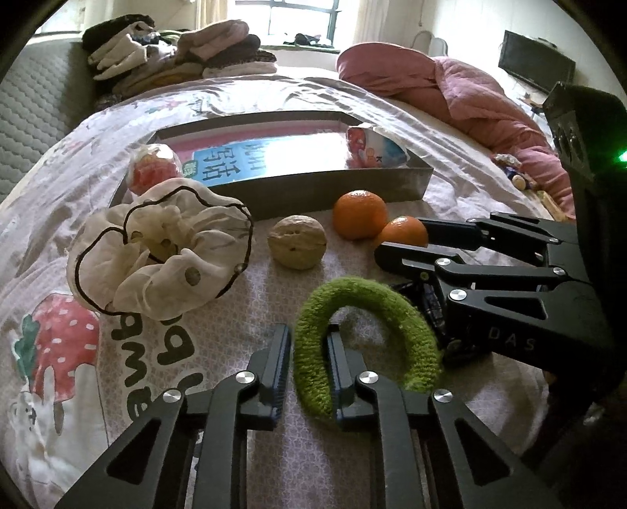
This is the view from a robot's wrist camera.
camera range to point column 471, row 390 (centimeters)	11
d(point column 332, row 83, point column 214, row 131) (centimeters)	56
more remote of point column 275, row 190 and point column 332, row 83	point column 332, row 83
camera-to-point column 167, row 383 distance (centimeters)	10
